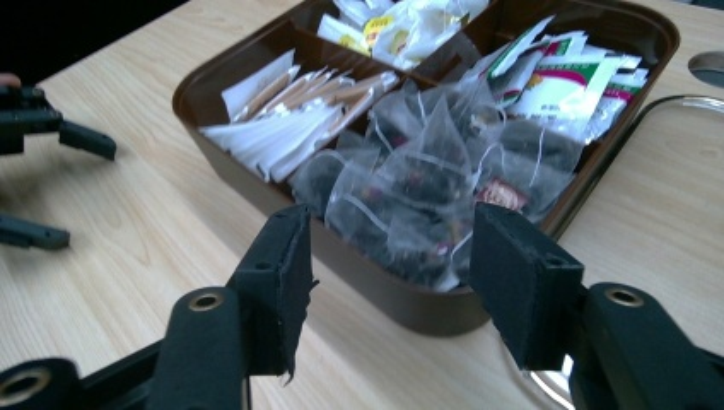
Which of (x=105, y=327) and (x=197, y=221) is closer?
(x=105, y=327)

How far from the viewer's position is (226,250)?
0.25 metres

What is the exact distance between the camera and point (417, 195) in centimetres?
19.3

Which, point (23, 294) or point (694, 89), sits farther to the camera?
point (694, 89)

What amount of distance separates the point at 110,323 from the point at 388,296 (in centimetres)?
18.2

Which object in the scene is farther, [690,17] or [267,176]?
[690,17]

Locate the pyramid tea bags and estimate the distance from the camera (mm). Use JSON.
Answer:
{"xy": [427, 180], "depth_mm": 194}

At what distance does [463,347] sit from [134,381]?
0.17 metres

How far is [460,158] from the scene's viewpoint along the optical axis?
196mm

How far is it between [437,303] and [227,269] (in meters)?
0.15

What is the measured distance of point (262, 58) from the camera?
0.966 feet

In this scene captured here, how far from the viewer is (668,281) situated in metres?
0.20

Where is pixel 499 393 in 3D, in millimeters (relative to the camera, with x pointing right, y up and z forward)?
(68, -93, 181)

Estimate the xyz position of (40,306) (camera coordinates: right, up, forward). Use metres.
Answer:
(-0.214, -0.068, 0.246)

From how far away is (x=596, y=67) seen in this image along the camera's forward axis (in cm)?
22.6

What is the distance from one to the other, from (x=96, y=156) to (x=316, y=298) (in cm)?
25.3

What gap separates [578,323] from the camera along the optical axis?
2.67 inches

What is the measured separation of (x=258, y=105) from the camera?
28.1 centimetres
